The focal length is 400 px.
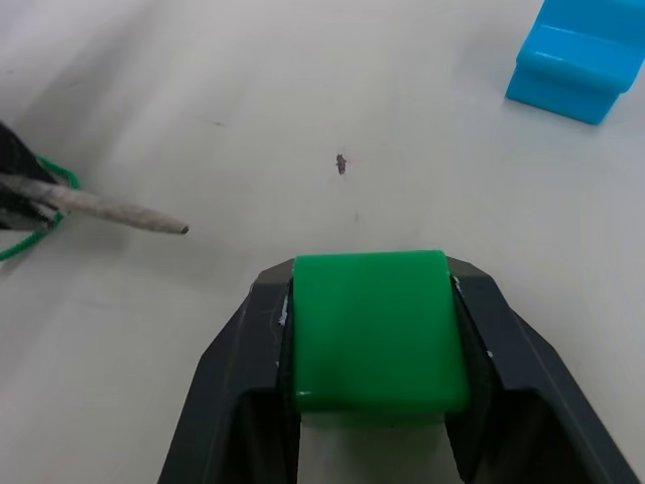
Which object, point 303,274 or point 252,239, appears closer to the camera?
point 303,274

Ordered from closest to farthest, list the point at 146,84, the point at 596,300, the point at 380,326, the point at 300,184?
1. the point at 380,326
2. the point at 596,300
3. the point at 300,184
4. the point at 146,84

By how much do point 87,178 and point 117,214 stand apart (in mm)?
57

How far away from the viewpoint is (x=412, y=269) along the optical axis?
74mm

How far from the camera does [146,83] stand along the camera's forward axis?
5.85 inches

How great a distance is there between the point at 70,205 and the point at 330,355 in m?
0.063

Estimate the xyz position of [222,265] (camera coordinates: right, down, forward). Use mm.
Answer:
(-27, 7, 105)

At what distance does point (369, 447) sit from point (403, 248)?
4.9cm

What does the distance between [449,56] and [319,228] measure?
0.082m

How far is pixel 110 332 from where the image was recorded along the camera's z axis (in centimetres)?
9.9

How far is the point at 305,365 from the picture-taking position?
0.223 ft

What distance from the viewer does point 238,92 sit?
141 millimetres

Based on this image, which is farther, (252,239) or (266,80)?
(266,80)

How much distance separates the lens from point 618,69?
4.16 inches

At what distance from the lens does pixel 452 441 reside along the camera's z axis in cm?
7.3

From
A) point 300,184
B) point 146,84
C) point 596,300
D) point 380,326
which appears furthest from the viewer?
point 146,84

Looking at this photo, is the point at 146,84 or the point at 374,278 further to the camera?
the point at 146,84

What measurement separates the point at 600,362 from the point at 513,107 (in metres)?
0.081

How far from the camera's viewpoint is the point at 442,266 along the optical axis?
0.243 feet

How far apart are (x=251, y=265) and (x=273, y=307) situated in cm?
3.7

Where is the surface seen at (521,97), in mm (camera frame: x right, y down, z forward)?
(63, -45, 124)

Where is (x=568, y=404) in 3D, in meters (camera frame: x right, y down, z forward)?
(0.036, 0.024, 0.056)

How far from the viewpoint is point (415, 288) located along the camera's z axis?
2.84 inches
